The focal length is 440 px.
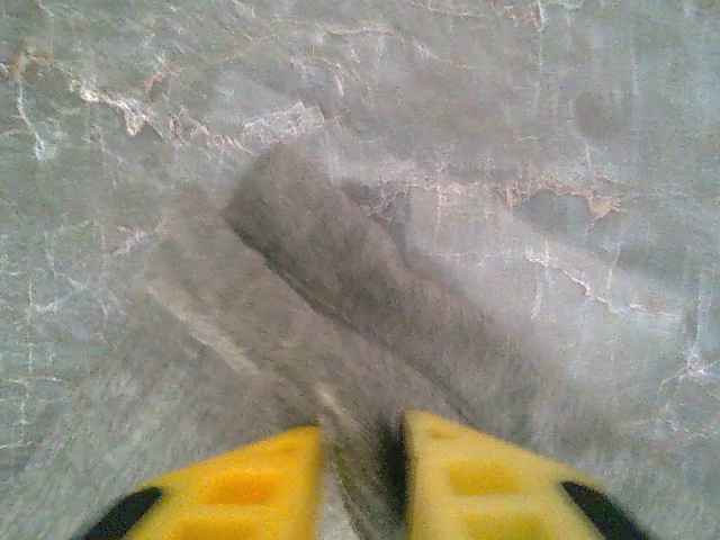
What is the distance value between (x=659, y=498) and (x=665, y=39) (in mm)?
125

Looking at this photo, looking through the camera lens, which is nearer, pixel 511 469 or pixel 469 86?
pixel 511 469

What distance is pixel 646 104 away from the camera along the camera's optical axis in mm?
114

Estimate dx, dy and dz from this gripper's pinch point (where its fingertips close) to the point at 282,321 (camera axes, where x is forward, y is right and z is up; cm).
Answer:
(1.6, -1.9, 2.2)

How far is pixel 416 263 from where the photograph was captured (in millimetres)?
118

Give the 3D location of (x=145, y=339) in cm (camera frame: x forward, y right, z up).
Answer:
(11.7, -5.6, -1.8)

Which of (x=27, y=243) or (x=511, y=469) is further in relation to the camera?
(x=27, y=243)

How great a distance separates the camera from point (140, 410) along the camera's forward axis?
0.117 metres

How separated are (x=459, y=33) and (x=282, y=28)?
0.148 ft

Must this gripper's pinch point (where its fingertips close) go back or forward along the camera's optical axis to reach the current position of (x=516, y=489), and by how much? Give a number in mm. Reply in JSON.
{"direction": "back", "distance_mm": 26}

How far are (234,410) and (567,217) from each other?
0.330ft

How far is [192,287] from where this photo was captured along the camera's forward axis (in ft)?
0.365

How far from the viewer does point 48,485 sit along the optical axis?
0.124 meters

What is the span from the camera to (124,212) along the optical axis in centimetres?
11.7

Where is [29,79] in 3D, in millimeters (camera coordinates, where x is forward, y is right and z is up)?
(113, -84, 50)

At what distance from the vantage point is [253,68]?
113 mm

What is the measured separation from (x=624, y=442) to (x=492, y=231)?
71mm

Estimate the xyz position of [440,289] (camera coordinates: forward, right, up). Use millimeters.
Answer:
(119, 23, -5)

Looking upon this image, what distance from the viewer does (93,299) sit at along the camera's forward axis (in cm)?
11.9

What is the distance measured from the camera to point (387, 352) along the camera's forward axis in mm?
115

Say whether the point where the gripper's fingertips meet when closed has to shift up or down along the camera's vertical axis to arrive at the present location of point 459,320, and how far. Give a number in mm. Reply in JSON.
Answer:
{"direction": "up", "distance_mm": 22}

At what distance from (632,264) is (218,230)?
0.361 feet

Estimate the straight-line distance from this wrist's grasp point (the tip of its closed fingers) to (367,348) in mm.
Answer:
25

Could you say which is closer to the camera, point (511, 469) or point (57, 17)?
point (511, 469)

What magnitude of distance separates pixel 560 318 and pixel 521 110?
2.22 inches
